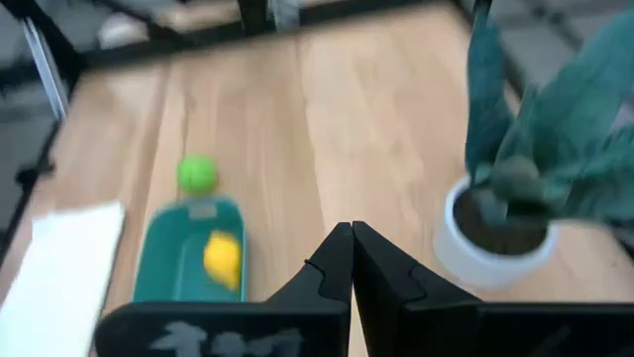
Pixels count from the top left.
- How far apart are the fingertips and the tub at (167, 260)? Reply in plain English.
- The Euclidean distance from the gripper fingertips to the tub is 325 mm.
- How far apart are the fingertips and the yellow produce? Reply in plain English.
- The Euclidean distance from the gripper fingertips to the yellow produce is 256 mm.
